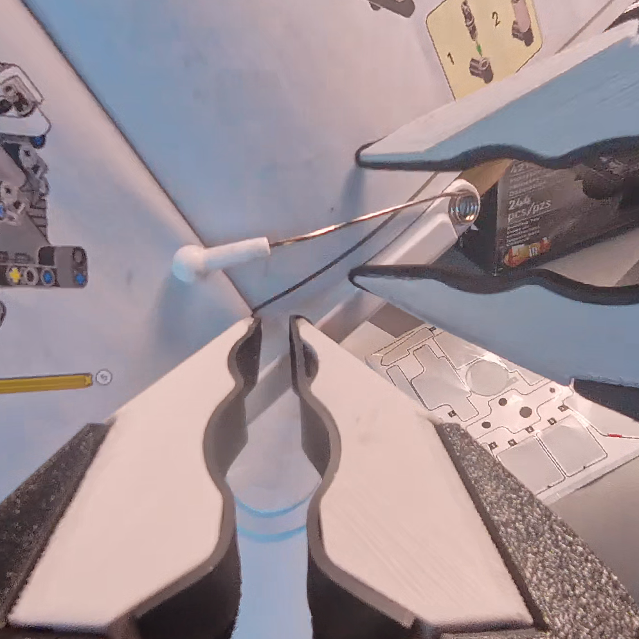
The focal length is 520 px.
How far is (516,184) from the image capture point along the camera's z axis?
30.3cm

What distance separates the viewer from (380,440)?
9.3 cm

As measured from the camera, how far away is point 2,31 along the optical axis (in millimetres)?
117

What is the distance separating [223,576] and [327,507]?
1.9 centimetres

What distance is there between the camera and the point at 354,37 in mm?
157

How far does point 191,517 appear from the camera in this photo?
7.4 centimetres

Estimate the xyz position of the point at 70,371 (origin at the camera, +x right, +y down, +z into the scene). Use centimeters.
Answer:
(-6.7, 1.4, 13.2)

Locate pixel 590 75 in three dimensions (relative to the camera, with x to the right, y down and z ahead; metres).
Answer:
(0.053, -0.048, 0.115)

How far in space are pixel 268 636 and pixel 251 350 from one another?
0.671 feet

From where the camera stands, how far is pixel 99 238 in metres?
0.13

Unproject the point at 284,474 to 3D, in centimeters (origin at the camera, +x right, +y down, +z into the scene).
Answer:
(-2.2, 9.3, 29.7)

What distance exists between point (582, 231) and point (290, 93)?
0.26 metres

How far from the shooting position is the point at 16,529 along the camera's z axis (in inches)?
2.72

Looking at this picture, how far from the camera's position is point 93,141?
0.13 meters

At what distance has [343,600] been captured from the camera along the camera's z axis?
67 mm

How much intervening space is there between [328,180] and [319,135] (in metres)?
0.01
